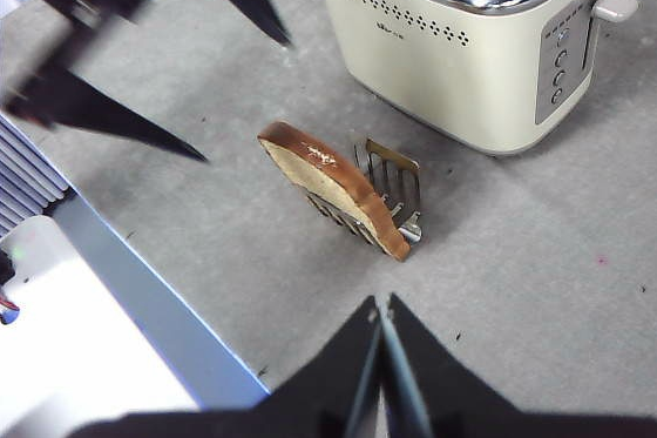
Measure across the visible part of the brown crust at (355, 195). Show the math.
Real size ≈ 13.7 cm
Edge pixels: (272, 123), (403, 236)
Size in the image = √((403 - 272)² + (236 - 123)²) = 173 px
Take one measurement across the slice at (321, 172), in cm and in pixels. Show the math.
Real size ≈ 12.7 cm
Edge pixels: (264, 129), (398, 230)
Size in the image = √((398 - 264)² + (230 - 129)²) = 168 px
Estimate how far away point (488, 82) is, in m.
0.411
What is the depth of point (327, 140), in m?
0.559
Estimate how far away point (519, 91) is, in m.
0.417
